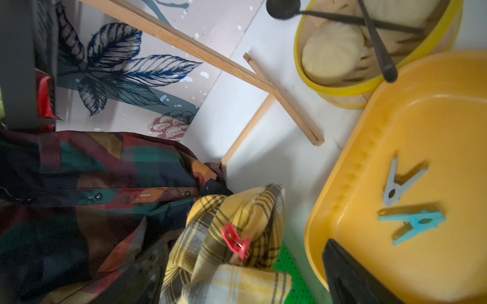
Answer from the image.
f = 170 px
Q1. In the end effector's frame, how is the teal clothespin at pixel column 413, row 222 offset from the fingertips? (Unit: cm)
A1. You'd move 18.2 centimeters right, 6.0 centimeters down and 7.1 centimeters forward.

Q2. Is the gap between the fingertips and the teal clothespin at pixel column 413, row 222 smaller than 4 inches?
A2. no

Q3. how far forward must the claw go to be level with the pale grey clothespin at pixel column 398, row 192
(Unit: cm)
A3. 9.3 centimeters or so.

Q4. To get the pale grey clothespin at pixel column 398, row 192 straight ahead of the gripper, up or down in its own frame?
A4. Move the gripper down.

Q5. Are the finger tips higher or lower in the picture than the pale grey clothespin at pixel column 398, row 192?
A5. In the picture, the finger tips appear lower than the pale grey clothespin at pixel column 398, row 192.

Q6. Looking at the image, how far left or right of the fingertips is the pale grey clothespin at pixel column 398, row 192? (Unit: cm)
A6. Approximately 17.5 centimeters right.

